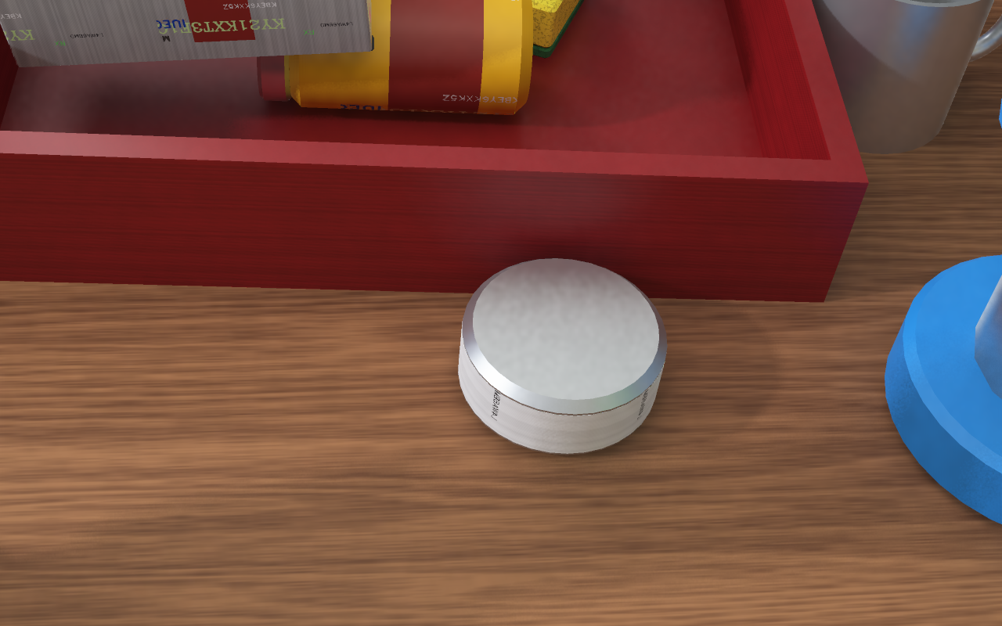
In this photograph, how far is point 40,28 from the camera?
0.615 meters

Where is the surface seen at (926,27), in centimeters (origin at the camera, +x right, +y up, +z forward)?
(20.0, 13.4, 66.2)

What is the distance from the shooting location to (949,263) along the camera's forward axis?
26.43 inches

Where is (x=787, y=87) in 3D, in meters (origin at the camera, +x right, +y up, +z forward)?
(0.136, 0.107, 0.667)

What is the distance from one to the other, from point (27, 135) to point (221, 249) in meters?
0.092

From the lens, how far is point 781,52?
0.678m

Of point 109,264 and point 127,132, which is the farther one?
point 127,132

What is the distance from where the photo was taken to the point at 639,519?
0.559 m

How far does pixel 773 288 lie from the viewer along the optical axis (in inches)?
25.13

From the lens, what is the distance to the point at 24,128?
67.6cm

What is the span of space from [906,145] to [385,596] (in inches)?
14.60

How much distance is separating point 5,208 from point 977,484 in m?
0.411

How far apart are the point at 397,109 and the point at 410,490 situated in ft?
0.704

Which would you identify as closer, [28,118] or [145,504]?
[145,504]

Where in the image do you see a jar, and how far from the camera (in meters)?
[418, 61], 0.663 meters

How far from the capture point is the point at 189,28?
62.1 centimetres

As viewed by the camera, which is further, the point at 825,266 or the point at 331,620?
the point at 825,266

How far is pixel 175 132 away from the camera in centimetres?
68.3
